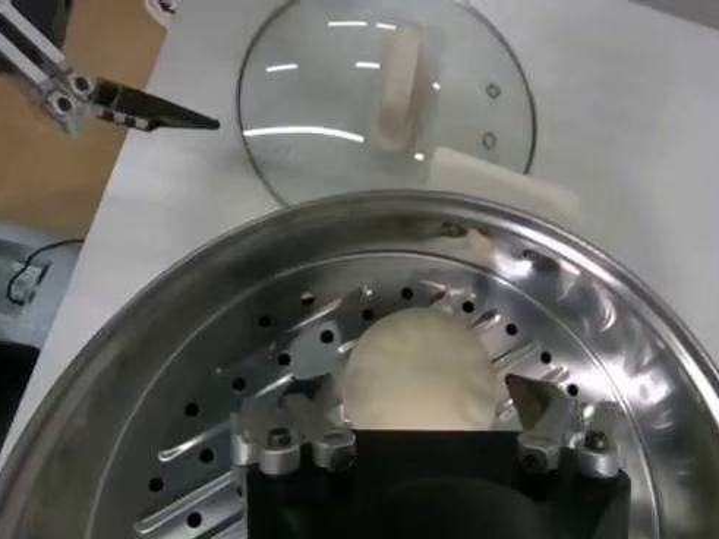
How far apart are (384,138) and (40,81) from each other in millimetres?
239

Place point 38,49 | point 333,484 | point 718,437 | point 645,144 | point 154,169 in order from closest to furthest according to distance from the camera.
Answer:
point 333,484, point 718,437, point 38,49, point 154,169, point 645,144

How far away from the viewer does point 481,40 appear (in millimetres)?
476

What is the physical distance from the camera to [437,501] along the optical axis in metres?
0.127

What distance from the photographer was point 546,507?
0.126 metres

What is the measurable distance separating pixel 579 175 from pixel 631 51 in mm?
169

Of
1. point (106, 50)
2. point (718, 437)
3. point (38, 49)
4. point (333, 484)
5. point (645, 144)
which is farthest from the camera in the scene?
point (106, 50)

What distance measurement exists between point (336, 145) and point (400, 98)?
85mm

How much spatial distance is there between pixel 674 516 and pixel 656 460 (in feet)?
0.077

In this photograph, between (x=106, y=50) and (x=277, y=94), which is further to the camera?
(x=106, y=50)

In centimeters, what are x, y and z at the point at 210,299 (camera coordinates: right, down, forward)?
(-7.6, 1.5, 25.3)

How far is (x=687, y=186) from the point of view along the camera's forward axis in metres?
0.459

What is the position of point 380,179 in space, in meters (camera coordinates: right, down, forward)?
(0.019, -0.081, 0.433)

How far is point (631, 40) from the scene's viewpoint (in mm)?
497

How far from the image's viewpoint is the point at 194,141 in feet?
1.419

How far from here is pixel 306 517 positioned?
125mm

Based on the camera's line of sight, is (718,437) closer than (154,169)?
Yes

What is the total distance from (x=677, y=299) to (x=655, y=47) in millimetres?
281

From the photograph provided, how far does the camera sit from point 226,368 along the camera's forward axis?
247mm

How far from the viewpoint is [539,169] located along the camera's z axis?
0.450m

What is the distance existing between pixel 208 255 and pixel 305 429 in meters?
0.113

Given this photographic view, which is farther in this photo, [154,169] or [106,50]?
[106,50]

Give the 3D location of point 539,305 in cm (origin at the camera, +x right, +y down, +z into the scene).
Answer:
(9.2, 1.8, 23.9)
